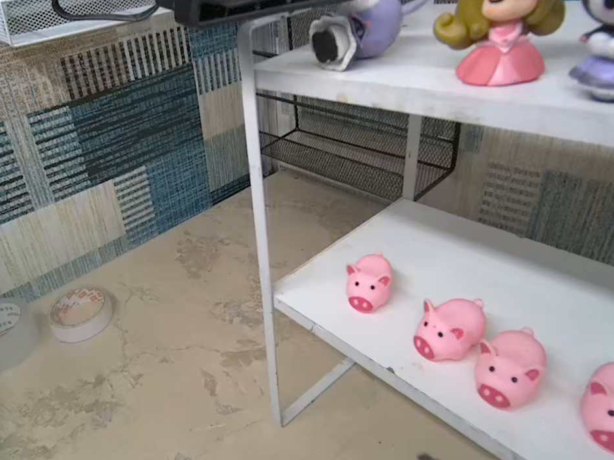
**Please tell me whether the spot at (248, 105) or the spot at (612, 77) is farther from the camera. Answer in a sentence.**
Of the spot at (248, 105) and the spot at (612, 77), the one with the larger depth is the spot at (248, 105).

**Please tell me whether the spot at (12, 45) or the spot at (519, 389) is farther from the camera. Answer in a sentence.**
Of the spot at (12, 45) and the spot at (519, 389), the one with the larger depth is the spot at (12, 45).

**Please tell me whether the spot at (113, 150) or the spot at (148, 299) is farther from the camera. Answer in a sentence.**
Of the spot at (113, 150) and the spot at (148, 299), the one with the larger depth is the spot at (113, 150).

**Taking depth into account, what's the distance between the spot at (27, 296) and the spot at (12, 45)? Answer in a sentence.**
Taking depth into account, the spot at (27, 296) and the spot at (12, 45) are 39.1 cm apart.

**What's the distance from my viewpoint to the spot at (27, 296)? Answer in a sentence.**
From where the picture was taken, the spot at (27, 296) is about 67.7 cm away.

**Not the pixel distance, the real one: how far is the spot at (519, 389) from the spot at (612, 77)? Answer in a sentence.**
The 3D distance between the spot at (519, 389) and the spot at (612, 77) comes to 16.5 cm.

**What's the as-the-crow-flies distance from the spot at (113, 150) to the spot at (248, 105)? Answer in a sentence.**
Taking depth into account, the spot at (113, 150) and the spot at (248, 105) are 53.4 cm apart.

